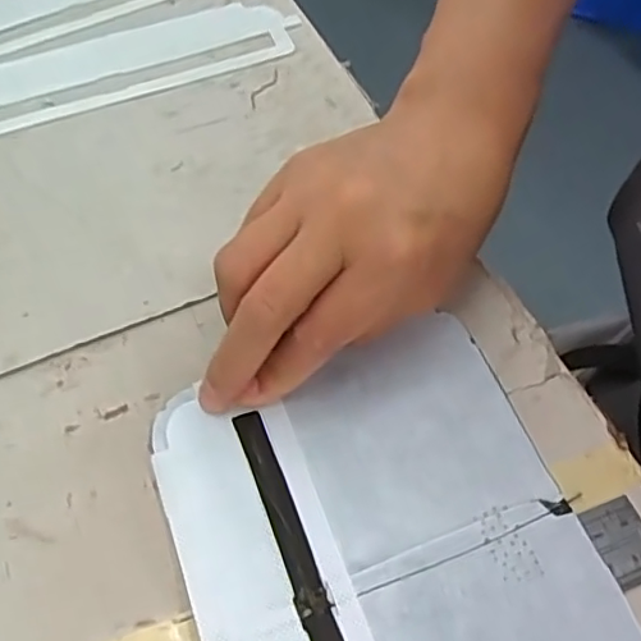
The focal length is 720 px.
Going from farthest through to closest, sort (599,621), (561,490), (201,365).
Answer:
(201,365) > (561,490) > (599,621)

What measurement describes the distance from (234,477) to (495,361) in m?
0.111

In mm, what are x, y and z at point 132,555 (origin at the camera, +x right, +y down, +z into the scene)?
(-65, 82, 244)

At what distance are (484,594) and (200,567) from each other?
9.6cm

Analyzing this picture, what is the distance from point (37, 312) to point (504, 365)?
18.9cm

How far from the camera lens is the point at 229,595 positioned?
0.233 meters

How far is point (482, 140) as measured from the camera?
0.268 meters

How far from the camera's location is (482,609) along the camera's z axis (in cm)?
22.8

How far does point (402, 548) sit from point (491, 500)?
3.6 centimetres

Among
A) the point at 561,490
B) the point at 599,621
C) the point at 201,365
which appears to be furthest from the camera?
the point at 201,365

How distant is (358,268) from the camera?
243 millimetres

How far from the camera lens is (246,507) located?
0.815 ft

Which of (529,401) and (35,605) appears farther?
(529,401)

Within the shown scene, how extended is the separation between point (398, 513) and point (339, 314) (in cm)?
7.3

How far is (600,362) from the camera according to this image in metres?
0.373

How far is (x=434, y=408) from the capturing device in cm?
26.9

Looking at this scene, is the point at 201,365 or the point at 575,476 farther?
the point at 201,365

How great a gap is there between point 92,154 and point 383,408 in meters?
0.187

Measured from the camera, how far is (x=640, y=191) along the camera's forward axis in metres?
0.271

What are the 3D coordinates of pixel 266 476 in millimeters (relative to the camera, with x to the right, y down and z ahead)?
(-19, 57, 258)

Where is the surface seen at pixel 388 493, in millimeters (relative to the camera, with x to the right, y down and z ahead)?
(24, 62, 252)

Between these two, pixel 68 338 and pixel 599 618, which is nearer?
pixel 599 618

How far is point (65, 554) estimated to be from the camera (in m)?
0.246
